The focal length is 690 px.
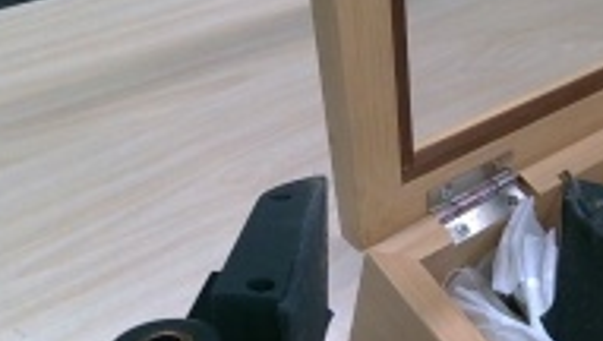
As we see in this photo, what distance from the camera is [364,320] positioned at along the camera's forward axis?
235 mm

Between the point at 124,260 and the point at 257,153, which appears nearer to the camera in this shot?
the point at 124,260

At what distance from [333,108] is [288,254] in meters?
0.109

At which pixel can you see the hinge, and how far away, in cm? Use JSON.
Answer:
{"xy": [478, 194], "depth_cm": 23.0}

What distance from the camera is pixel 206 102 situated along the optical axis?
0.365 metres

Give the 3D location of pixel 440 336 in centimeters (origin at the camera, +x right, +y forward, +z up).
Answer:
(4.0, 19.3, -4.8)

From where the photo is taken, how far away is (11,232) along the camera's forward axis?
30.6 centimetres

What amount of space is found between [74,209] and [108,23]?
0.443 feet

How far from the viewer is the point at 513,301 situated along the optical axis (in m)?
0.205

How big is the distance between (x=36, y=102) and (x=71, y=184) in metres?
0.059

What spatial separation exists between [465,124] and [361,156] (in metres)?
0.048

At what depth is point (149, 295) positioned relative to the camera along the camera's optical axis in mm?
287

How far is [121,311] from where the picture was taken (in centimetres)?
28.1

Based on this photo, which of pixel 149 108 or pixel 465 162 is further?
pixel 149 108

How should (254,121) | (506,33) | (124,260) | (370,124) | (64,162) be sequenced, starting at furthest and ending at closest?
1. (254,121)
2. (64,162)
3. (124,260)
4. (506,33)
5. (370,124)

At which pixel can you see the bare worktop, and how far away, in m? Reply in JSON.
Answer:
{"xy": [4, 140], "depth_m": 0.342}

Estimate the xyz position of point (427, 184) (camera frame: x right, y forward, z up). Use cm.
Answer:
(4.1, 21.9, -0.5)

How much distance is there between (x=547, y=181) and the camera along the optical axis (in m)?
0.234

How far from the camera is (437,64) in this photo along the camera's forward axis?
21.2 centimetres
